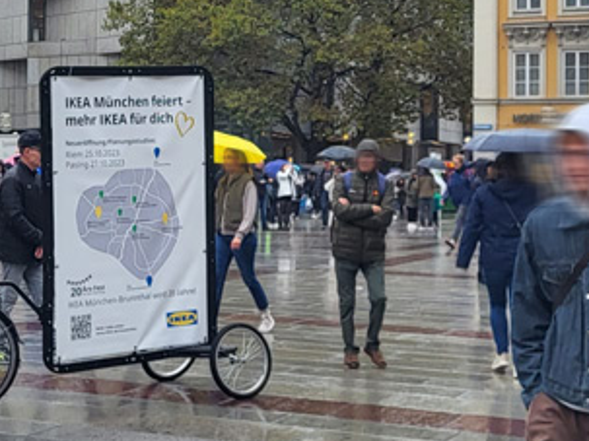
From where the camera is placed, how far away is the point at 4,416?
8397 millimetres

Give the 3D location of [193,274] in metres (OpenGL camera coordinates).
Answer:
(-0.63, -0.34, -9.02)

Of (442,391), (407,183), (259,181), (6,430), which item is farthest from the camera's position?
(407,183)

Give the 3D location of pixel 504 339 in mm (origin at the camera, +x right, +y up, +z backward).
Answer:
(1524, -864, -10914)

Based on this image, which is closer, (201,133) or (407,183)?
(201,133)

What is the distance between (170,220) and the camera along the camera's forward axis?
891cm

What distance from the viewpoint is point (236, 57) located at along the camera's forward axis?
166 feet

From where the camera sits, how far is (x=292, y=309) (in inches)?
607

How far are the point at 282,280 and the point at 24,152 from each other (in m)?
9.79

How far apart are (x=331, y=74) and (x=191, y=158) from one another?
141 ft

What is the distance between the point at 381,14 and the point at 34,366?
42.0 m

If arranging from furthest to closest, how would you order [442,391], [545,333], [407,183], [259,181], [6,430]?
1. [407,183]
2. [259,181]
3. [442,391]
4. [6,430]
5. [545,333]

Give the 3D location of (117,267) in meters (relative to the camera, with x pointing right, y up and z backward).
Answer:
(-1.06, -0.28, -8.62)

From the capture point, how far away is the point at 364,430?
27.0 feet

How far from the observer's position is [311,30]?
50.0 metres

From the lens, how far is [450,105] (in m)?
57.9

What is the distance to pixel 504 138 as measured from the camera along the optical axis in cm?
1774

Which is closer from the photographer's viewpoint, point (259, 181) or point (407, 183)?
point (259, 181)

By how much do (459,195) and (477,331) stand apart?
8.30 m

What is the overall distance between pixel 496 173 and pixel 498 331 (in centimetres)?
124

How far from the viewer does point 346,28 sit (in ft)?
164

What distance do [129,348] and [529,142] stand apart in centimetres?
679
